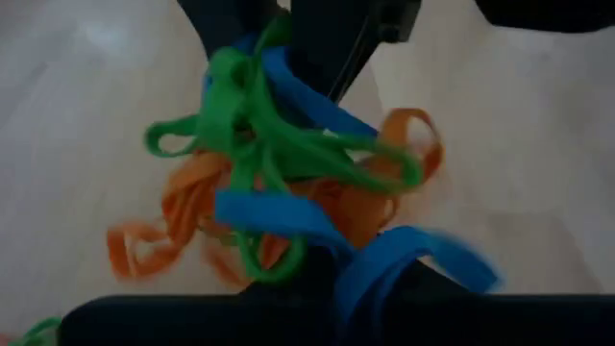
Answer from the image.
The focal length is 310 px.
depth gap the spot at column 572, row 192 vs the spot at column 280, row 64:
9.7 centimeters.
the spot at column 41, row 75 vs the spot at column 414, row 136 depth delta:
3.5 centimeters.
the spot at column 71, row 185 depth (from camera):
18.3 centimeters.
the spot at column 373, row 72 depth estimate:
24.9 centimeters.
